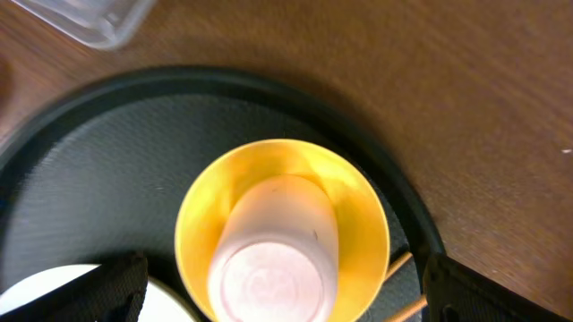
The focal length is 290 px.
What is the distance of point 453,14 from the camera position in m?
0.20

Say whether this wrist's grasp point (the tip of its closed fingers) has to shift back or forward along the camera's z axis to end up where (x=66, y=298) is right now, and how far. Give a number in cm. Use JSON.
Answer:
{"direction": "back", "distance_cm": 3.2}

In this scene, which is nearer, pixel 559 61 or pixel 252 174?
pixel 252 174

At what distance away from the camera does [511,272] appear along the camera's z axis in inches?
8.28

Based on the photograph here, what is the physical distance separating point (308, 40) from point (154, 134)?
131mm

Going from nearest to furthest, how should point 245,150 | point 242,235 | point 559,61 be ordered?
1. point 242,235
2. point 245,150
3. point 559,61

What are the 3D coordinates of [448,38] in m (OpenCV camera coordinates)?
(0.115, -0.086, 0.202)

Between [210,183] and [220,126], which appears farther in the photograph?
[220,126]

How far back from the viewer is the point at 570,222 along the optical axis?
206mm

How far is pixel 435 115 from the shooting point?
0.21 meters

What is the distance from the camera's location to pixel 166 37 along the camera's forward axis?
0.21 meters

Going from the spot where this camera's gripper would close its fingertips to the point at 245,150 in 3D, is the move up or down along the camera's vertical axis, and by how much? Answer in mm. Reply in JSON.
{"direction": "up", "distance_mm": 40}

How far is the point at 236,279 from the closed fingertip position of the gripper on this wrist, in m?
0.04

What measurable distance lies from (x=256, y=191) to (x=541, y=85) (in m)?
0.21

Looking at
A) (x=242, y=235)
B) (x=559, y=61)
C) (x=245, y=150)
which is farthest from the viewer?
(x=559, y=61)

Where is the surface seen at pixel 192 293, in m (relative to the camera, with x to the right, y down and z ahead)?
(-0.053, 0.078, 0.168)

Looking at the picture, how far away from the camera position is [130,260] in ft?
0.28

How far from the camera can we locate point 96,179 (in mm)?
219

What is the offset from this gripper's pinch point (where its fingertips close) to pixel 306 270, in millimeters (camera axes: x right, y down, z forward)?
(10, 11, 27)

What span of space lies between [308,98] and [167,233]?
0.14m

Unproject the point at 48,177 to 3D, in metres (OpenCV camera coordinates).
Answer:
(-0.180, 0.013, 0.221)

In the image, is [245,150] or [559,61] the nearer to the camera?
[245,150]

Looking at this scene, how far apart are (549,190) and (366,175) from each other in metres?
0.13

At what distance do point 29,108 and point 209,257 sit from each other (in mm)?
184

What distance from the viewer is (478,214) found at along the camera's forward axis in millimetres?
209

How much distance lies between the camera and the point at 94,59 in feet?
0.70

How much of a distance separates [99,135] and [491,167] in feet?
0.94
